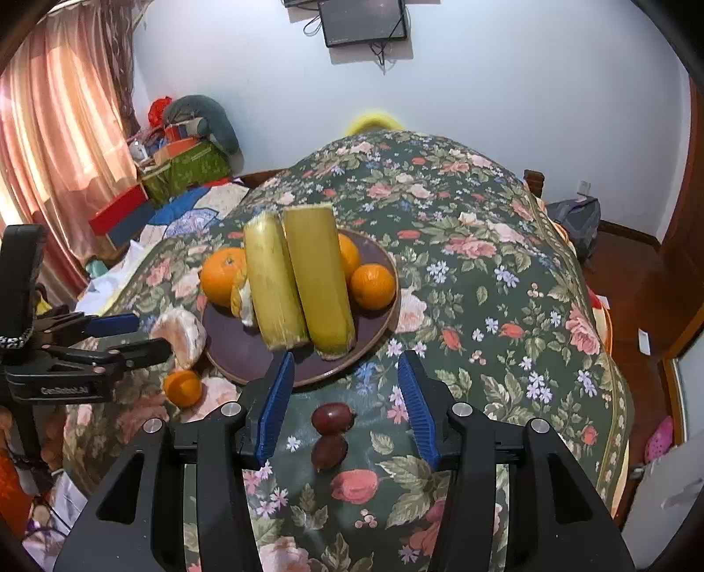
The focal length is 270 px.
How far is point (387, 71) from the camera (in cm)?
99.0
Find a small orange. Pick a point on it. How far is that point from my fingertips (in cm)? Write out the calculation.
Where the fingertips would meet: pixel (346, 367), depth ≈ 12.9 cm
Small orange: pixel (372, 284), depth ≈ 20.5 cm
Forward = object depth - fingertip depth = 20.5 - 12.9 = 7.6 cm
Right of the fingertips ≈ 2.0 cm
Down from the fingertips ≈ -4.2 cm
Total distance = sqrt(forward^2 + right^2 + down^2) = sqrt(7.6^2 + 2.0^2 + (-4.2)^2) = 8.9 cm
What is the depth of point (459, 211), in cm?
34.7
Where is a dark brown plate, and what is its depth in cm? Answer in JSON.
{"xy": [236, 348], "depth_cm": 22.5}
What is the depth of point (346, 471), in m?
0.143
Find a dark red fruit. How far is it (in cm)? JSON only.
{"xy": [331, 418], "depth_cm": 15.9}
